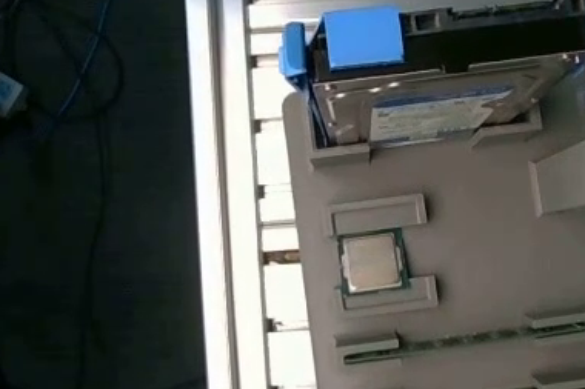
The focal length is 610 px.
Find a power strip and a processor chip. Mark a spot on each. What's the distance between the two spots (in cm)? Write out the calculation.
Power strip: at (2, 96), depth ~ 113.7 cm
Processor chip: at (371, 259), depth ~ 34.5 cm
Gap across the image ~ 74.6 cm
Depth gap = 113.7 - 34.5 = 79.2 cm
Distance = sqrt(gap across the image**2 + depth gap**2) = sqrt(74.6**2 + 79.2**2) = 108.8 cm
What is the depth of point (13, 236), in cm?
113.8
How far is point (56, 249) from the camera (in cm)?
114.0
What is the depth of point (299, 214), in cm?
35.4
